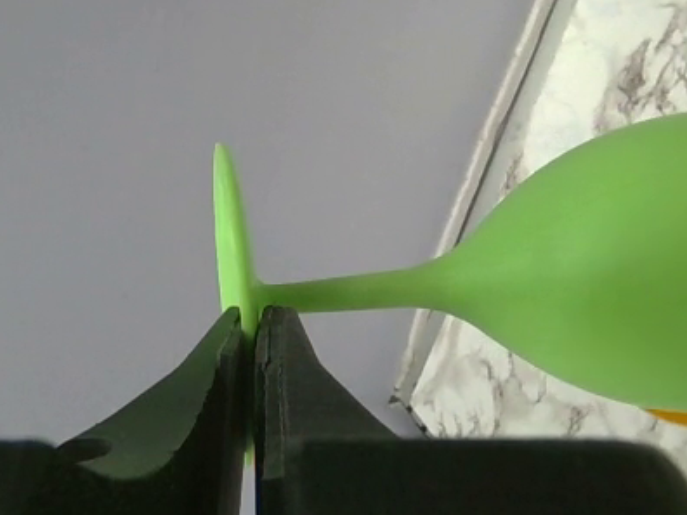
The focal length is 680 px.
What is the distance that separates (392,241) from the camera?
0.666m

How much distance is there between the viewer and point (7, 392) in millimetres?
545

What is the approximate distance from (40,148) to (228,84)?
0.137 meters

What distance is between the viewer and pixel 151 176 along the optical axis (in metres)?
0.495

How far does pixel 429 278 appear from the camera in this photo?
168 millimetres

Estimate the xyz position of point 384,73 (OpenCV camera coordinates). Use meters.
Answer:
(0.032, -0.147, 0.542)

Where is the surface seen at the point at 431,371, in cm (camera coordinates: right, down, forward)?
(9.0, 12.0, 72.6)

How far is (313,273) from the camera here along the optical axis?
639 millimetres

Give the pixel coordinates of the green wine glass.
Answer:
[667, 273]

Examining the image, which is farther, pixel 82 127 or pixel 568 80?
pixel 568 80

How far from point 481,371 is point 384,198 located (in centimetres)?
19.1

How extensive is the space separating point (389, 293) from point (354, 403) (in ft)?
0.238

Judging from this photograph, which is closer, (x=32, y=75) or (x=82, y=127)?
(x=32, y=75)

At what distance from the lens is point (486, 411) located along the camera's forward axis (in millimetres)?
661

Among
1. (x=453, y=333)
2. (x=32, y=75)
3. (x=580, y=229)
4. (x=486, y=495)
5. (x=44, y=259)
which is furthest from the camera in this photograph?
(x=453, y=333)

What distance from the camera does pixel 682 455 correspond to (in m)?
0.493

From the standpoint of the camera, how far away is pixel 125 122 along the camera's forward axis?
1.506ft
